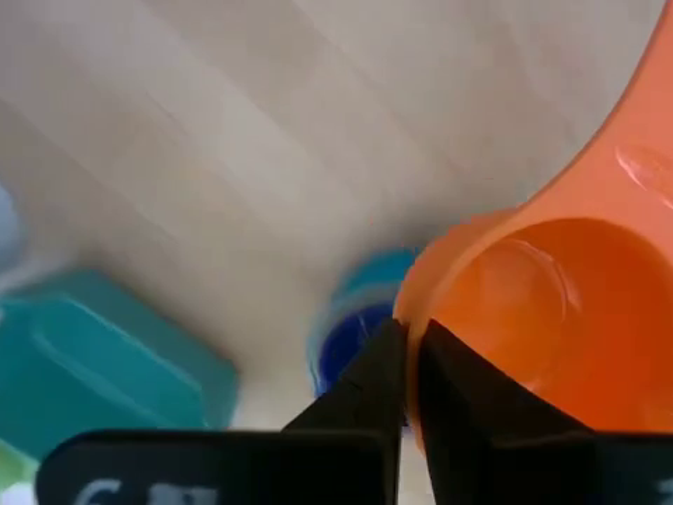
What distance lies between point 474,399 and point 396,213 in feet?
0.587

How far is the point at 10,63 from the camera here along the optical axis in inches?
9.75

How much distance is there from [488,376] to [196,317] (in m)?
0.245

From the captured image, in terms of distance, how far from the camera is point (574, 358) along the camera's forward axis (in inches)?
5.11

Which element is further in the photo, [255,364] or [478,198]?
[255,364]

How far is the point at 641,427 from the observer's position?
113 mm

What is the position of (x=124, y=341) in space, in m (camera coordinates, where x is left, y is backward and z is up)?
(0.140, -0.307, -0.059)

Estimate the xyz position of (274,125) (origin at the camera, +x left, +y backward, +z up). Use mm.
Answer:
(31, -233, 64)

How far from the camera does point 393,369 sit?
77 mm

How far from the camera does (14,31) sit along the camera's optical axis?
24.0 cm

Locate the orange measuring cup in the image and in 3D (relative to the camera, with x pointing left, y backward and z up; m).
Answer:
[569,323], at (-0.070, -0.132, -0.021)

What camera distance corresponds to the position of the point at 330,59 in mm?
216

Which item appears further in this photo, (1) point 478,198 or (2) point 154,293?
(2) point 154,293

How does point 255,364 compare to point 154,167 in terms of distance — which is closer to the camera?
point 154,167

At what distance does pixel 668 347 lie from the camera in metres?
0.113

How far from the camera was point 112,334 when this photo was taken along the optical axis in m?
0.307

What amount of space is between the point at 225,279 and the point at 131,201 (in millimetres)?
69

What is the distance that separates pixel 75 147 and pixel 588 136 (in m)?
0.269
